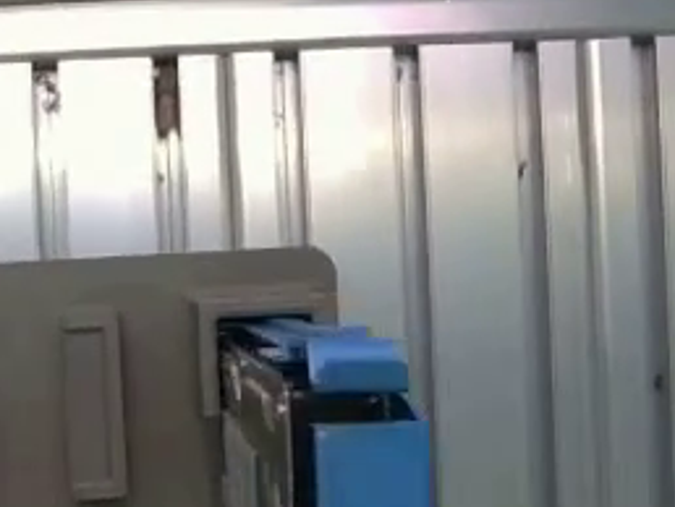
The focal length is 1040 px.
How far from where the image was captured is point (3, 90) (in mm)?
320

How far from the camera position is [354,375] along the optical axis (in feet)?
0.582

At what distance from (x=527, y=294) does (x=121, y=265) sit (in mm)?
131

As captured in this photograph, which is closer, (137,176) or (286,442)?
(286,442)

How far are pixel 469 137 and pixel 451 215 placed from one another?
2.6cm

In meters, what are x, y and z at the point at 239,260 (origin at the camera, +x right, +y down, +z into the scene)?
(-0.031, 0.002, 0.326)

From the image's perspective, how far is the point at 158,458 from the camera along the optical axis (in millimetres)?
318

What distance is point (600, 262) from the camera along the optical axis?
35.7cm

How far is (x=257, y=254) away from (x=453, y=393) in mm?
78

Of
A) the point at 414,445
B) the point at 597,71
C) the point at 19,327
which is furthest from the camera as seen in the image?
the point at 597,71

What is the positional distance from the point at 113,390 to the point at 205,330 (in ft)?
0.137

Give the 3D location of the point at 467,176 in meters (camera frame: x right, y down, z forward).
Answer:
(0.040, -0.025, 0.348)

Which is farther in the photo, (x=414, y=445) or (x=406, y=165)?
(x=406, y=165)

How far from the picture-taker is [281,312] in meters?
0.299

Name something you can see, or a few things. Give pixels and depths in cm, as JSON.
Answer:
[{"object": "blue side rails", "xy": [367, 492], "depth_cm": 18.3}]

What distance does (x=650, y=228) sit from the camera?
0.360 meters

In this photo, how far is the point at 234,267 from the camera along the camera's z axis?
325 millimetres

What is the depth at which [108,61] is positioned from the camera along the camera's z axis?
32.7cm
